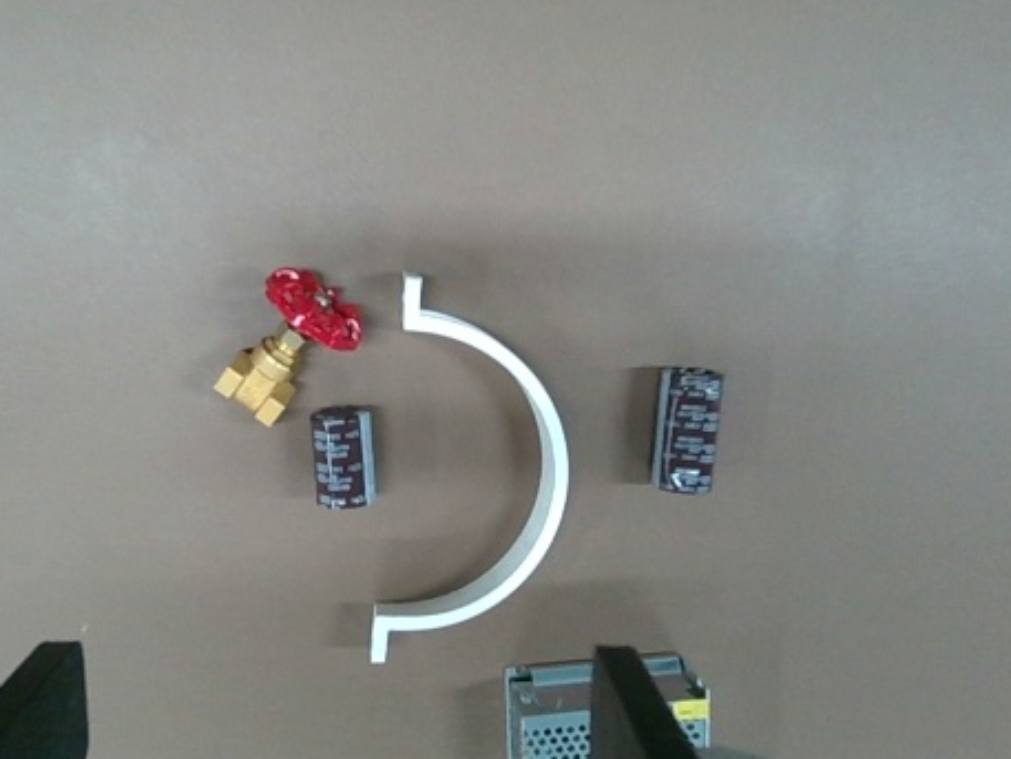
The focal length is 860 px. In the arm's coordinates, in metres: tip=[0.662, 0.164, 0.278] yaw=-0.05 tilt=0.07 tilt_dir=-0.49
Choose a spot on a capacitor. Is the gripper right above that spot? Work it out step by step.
Capacitor: at (344, 437)
Spot straight below the gripper: (336, 435)
Gap right in the picture ~ 0.003 m
Gap up in the picture ~ -0.001 m
Picture right, in the arm's axes = (cos(yaw), sin(yaw)) = (cos(-0.05), sin(-0.05)) = (0.999, -0.050)
Picture up, in the arm's axes = (-sin(yaw), cos(yaw)) = (0.050, 0.999)
Move = gap right * picture right + gap up * picture up = 0.003 * (0.999, -0.050) + (-0.001) * (0.050, 0.999) = (0.003, -0.001) m
Goal = tip + move = (0.662, 0.164) + (0.003, -0.001) = (0.665, 0.163) m
Distance to move = sqrt(0.003**2 + (-0.001)**2) = 0.003 m
Lined up (within 0.02 m)? 0.003 < 0.02, so yes
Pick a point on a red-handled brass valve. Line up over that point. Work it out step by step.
Red-handled brass valve: at (313, 308)
Spot straight below the gripper: (336, 435)
Gap right in the picture ~ -0.009 m
Gap up in the picture ~ 0.062 m
Picture right, in the arm's axes = (cos(yaw), sin(yaw)) = (cos(-0.05), sin(-0.05)) = (0.999, -0.050)
Picture up, in the arm's axes = (-sin(yaw), cos(yaw)) = (0.050, 0.999)
Move = gap right * picture right + gap up * picture up = -0.009 * (0.999, -0.050) + 0.062 * (0.050, 0.999) = (-0.006, 0.062) m
Goal = tip + move = (0.662, 0.164) + (-0.006, 0.062) = (0.656, 0.226) m
Distance to move = sqrt((-0.006)**2 + 0.062**2) = 0.062 m
Lined up to begin with (within 0.02 m)? 0.062 >= 0.02, so no
